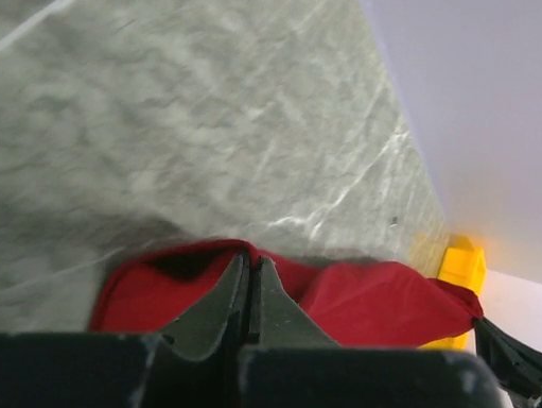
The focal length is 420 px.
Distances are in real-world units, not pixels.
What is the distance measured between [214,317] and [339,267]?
0.900ft

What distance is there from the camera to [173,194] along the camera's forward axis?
0.19 meters

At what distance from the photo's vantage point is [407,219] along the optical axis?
0.53 meters

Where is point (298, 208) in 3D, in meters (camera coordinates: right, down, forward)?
(0.019, 0.003, 0.289)

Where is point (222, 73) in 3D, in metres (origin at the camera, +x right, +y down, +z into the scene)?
(-0.023, -0.062, 0.200)

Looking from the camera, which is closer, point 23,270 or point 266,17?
point 23,270

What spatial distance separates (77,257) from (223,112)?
9.6 centimetres

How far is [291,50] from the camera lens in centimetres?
24.1

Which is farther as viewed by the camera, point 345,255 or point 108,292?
point 345,255

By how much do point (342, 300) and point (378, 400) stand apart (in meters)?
0.34

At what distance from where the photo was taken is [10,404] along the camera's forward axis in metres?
0.03

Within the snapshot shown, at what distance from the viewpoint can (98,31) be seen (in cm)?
14.5

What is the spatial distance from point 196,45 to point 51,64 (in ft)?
0.22

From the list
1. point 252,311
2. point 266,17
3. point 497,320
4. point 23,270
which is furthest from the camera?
point 497,320

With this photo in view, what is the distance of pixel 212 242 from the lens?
0.671 feet

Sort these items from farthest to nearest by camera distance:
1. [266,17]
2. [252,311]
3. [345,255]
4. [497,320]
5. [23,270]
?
[497,320], [345,255], [266,17], [23,270], [252,311]

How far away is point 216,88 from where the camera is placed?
0.653 ft

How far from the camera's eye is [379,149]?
1.271 feet

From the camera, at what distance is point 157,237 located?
0.618ft

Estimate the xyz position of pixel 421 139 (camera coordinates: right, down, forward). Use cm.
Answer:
(17.2, -7.3, 47.6)

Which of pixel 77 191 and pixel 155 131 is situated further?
pixel 155 131

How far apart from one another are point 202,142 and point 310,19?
111 mm

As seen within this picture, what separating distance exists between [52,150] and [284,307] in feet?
0.33
